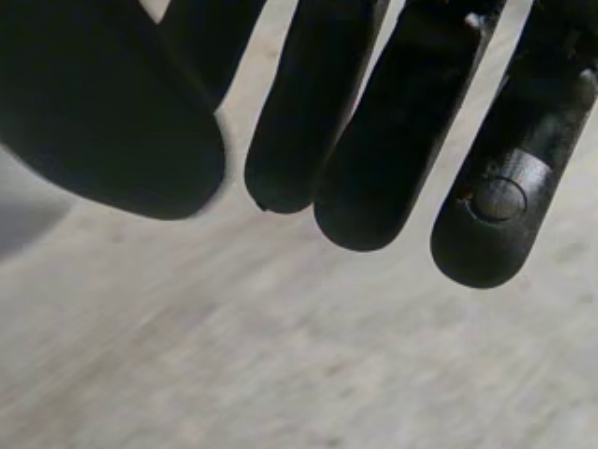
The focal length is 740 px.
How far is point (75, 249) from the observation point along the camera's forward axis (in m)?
0.627

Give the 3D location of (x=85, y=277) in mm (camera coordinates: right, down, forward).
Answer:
(-183, 46, 617)

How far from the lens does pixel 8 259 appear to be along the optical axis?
615 millimetres

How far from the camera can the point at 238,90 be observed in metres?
0.724

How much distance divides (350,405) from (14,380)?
271 mm

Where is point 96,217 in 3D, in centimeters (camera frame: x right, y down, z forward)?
(-18.0, -0.6, 64.5)

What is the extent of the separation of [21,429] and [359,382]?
27.3 cm

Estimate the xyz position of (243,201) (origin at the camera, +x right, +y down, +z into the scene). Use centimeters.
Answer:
(-5.1, -2.1, 67.0)

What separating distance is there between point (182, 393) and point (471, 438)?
0.238m

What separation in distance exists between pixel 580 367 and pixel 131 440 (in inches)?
15.07

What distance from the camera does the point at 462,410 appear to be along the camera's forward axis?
609 millimetres

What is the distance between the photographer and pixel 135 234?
2.102ft

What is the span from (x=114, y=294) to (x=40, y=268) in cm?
6.9

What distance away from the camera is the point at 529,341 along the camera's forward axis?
2.116ft

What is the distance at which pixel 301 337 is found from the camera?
61.8 cm

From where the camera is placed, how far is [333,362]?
0.612 meters

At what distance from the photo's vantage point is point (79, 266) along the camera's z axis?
62.1 centimetres
